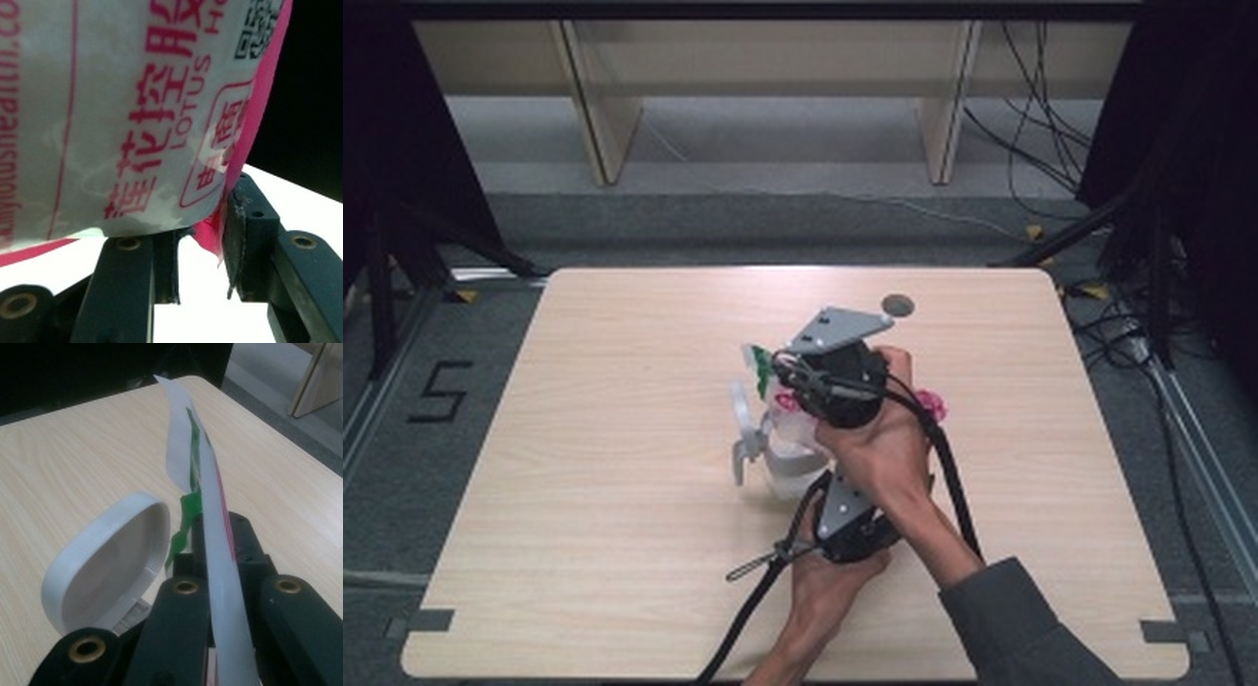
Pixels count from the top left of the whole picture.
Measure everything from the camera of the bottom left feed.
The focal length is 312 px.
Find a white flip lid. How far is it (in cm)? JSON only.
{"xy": [103, 558], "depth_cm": 13.1}
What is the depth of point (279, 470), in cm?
43.9
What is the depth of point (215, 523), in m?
0.089
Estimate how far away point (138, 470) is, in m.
0.398
